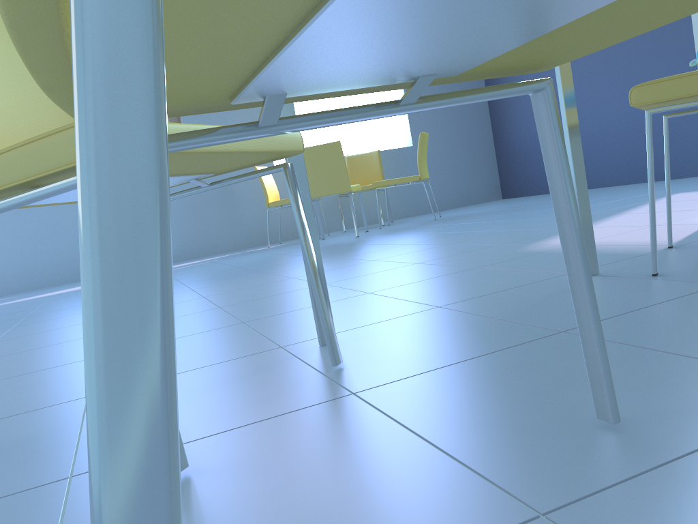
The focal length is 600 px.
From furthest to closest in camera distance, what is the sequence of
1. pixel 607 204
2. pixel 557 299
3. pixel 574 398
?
pixel 607 204 > pixel 557 299 > pixel 574 398

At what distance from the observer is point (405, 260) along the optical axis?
7.50ft

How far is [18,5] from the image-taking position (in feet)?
0.65

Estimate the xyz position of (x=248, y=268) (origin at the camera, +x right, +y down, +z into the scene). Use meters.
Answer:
(-0.54, 0.03, 3.26)

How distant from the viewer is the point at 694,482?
46cm

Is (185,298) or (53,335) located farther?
(185,298)

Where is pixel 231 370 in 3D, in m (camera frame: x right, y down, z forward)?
(-0.21, 0.19, 1.06)

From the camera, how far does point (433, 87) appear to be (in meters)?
6.26

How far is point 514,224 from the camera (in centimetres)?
308

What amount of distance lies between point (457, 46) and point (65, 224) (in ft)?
17.5

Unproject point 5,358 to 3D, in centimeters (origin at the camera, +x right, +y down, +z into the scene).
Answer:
(-93, 26, 164)

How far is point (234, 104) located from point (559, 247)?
1.68 metres

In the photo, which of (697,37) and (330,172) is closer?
(697,37)

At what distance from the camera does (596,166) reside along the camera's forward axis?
525 cm

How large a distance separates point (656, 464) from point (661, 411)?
11cm

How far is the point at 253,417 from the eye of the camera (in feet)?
2.58

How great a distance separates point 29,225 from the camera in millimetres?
4984

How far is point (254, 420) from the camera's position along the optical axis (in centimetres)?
77

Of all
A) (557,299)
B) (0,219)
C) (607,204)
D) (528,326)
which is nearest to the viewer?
(528,326)

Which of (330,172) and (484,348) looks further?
(330,172)

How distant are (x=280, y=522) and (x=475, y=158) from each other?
626 cm

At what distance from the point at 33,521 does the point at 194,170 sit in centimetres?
48

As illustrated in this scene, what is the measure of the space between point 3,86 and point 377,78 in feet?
2.59
